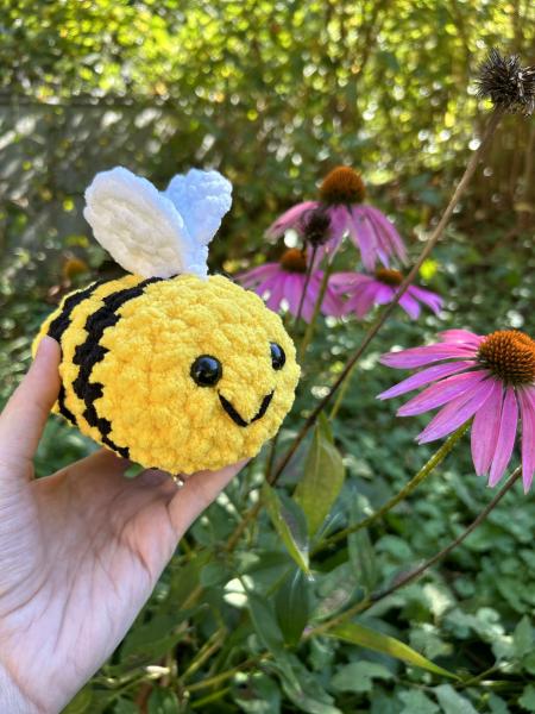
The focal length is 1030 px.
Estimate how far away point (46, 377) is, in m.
0.49
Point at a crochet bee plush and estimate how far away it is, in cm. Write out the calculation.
Location: (169, 333)
Edge pixels: (128, 171), (200, 469)
Span in the image = sqrt((200 - 128)^2 + (469 - 171)^2) = 307 px
Actual span: about 14.0 cm
Distance from the camera = focal length * actual span / span in the image = 1030 * 14.0 / 307 = 47.0 cm
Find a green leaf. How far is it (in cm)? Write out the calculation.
Location: (385, 646)
Edge pixels: (334, 627), (459, 677)
Span in the image = sqrt((459 - 334)^2 + (677 - 627)^2) = 135 px
Actual span: about 7.5 cm
Distance from the camera = focal length * actual span / span in the image = 1030 * 7.5 / 135 = 57.2 cm
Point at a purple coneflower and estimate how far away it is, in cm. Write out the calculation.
Location: (347, 219)
Edge pixels: (297, 204), (404, 246)
Span in the image = sqrt((404 - 297)^2 + (246 - 204)^2) = 115 px
Actual span: about 7.6 cm
Distance from the camera = focal length * actual span / span in the image = 1030 * 7.6 / 115 = 68.1 cm
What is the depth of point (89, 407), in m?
0.47
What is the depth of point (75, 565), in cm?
53.5
